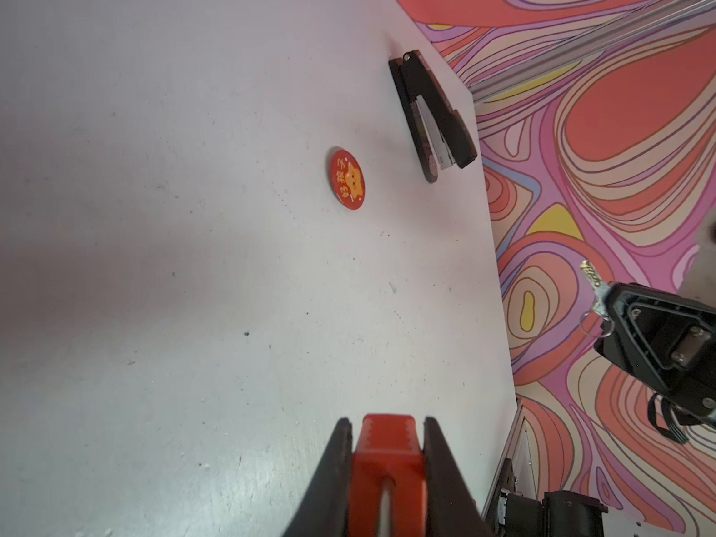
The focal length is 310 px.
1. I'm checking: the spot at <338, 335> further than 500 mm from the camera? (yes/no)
no
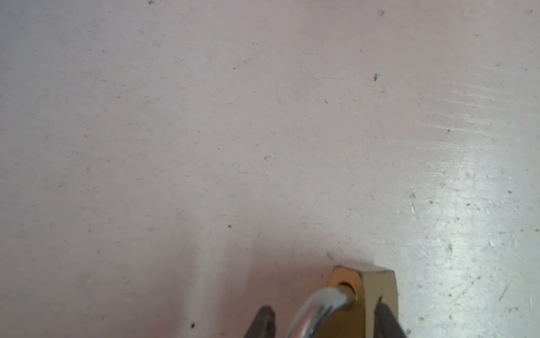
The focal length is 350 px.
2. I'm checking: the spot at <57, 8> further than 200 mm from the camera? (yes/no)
no
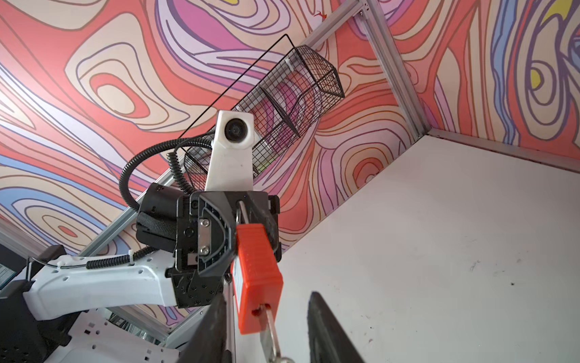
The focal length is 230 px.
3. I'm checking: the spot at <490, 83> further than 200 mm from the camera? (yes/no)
yes
